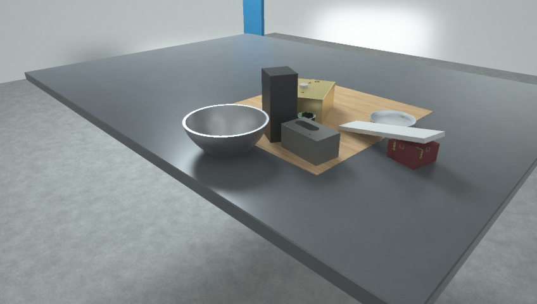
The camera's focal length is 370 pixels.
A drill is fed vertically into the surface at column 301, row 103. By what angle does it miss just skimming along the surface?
0°.
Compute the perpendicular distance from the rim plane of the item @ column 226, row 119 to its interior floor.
61mm.
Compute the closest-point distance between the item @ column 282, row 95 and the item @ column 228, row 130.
5mm.
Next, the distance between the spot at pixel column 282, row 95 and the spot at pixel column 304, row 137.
105mm.
